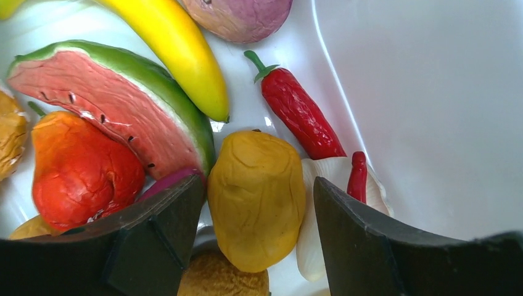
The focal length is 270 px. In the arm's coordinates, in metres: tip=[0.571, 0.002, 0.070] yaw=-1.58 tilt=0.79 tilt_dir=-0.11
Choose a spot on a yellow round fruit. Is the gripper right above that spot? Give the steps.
Yellow round fruit: pixel (256, 186)
Where the gripper would land: (256, 180)
Error right in the image ≈ 0.000 m
Error up in the image ≈ -0.003 m
Image right, in the arm's axes = (cos(yaw), sin(yaw)) = (cos(-1.58), sin(-1.58)) = (-0.009, -1.000)
Image up, in the arm's axes = (-sin(yaw), cos(yaw)) = (1.000, -0.009)
Move = error right × image right + error up × image up = 0.000 × (-0.009, -1.000) + (-0.003) × (1.000, -0.009) = (-0.003, 0.000) m
Target = tip + move = (0.571, 0.002) + (-0.003, 0.000) = (0.568, 0.002) m
Distance to move = √((-0.003)² + 0.000²) = 0.003 m
Lined up (within 0.02 m)? 0.003 < 0.02, so yes
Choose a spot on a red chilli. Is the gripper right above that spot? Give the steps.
Red chilli: pixel (293, 106)
Where the gripper would land: (256, 180)
Error right in the image ≈ 0.026 m
Error up in the image ≈ 0.042 m
Image right, in the arm's axes = (cos(yaw), sin(yaw)) = (cos(-1.58), sin(-1.58)) = (-0.009, -1.000)
Image up, in the arm's axes = (-sin(yaw), cos(yaw)) = (1.000, -0.009)
Move = error right × image right + error up × image up = 0.026 × (-0.009, -1.000) + 0.042 × (1.000, -0.009) = (0.042, -0.026) m
Target = tip + move = (0.571, 0.002) + (0.042, -0.026) = (0.613, -0.024) m
Distance to move = √(0.042² + (-0.026)²) = 0.049 m
Lined up (within 0.02 m)? 0.049 ≥ 0.02, so no
